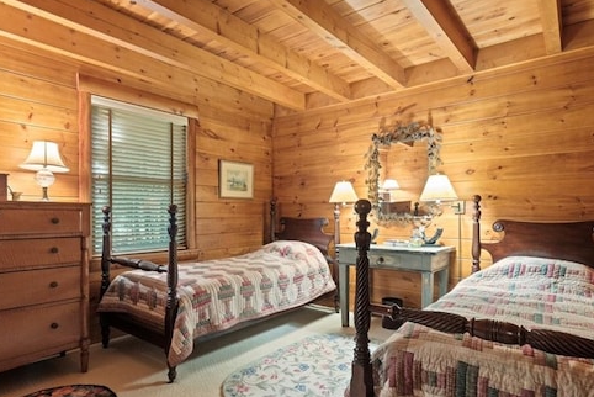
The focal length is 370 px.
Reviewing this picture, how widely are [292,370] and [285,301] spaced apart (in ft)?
2.61

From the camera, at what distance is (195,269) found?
3.23 m

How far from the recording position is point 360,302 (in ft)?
5.29

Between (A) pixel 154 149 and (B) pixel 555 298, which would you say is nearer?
(B) pixel 555 298

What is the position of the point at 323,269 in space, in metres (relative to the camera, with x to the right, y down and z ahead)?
(0.28, 0.77, 3.99)

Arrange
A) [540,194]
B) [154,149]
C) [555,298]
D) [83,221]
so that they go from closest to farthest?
[555,298], [83,221], [540,194], [154,149]

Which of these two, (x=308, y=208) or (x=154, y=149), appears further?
(x=308, y=208)

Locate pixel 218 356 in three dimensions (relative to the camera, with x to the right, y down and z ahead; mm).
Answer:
(-616, 1248, 2859)

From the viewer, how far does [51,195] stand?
3.00 meters

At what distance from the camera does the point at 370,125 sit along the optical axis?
4.21 m

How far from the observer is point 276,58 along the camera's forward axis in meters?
3.26

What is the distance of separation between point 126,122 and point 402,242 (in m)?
2.96

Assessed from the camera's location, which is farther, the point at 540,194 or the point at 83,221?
the point at 540,194

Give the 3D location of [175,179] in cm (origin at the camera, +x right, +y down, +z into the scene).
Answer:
(-130, -20, 393)

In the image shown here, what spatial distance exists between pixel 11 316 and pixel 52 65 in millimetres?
2035

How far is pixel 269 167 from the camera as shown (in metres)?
4.98

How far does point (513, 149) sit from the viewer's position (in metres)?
3.31

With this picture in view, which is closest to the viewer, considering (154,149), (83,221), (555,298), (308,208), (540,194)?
(555,298)

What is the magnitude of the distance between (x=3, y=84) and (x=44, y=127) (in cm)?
39

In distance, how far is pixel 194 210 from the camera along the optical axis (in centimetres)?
401

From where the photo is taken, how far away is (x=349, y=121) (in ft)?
14.3

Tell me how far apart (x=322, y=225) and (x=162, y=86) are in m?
2.29

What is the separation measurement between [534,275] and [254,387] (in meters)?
2.08
